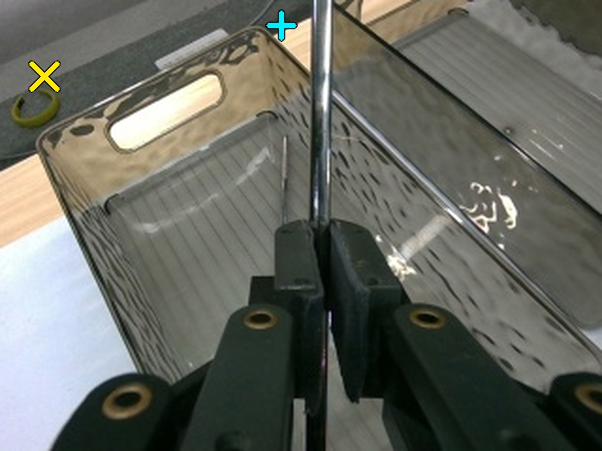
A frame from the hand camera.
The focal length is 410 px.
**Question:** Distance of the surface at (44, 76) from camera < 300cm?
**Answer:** yes

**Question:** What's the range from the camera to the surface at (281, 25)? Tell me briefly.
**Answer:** It's 145.5cm away.

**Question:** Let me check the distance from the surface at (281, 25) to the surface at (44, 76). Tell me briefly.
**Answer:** My estimate is 86.0cm.

